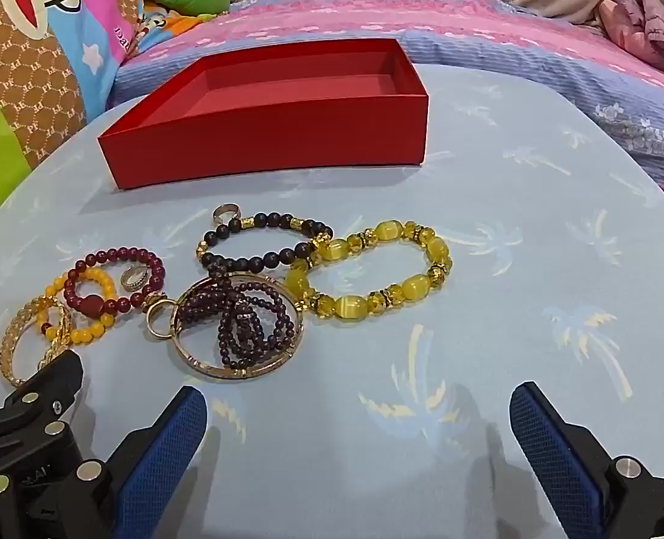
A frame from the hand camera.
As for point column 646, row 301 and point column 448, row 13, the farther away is point column 448, row 13.
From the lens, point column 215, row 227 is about 220 mm away.
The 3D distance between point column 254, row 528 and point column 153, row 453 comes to 52 mm.
